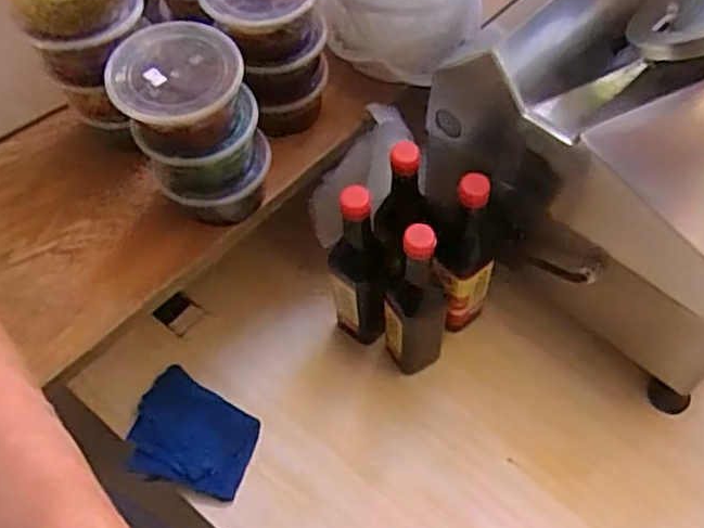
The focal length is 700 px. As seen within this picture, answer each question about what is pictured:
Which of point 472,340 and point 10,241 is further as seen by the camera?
point 472,340

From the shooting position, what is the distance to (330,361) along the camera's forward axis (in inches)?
34.29

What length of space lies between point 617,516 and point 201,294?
581 mm

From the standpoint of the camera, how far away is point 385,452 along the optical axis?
0.807 metres

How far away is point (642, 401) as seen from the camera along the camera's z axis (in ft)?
2.639

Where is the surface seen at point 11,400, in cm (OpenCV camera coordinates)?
(-13.6, 5.6, 29.2)

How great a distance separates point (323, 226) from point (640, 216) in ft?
1.244

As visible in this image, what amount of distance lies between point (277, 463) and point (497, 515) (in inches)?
10.18

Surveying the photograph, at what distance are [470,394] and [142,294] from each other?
0.396 m

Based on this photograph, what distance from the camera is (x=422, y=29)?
77.0 cm

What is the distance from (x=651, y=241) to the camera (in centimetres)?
66.2

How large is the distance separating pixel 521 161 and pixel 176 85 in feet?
1.177

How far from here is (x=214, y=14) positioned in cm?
70.1

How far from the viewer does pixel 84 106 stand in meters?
0.743

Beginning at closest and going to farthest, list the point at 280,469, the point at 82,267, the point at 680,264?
1. the point at 680,264
2. the point at 82,267
3. the point at 280,469

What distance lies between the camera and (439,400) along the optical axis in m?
0.836

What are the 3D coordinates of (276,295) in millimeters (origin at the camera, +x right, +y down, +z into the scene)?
(-97, 43, 936)

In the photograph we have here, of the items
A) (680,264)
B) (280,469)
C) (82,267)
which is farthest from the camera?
(280,469)

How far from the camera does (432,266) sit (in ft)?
2.508

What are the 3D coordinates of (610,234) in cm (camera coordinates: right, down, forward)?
(27.0, -3.0, 70.4)

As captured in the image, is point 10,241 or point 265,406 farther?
point 265,406

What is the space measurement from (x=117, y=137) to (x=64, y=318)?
0.209m
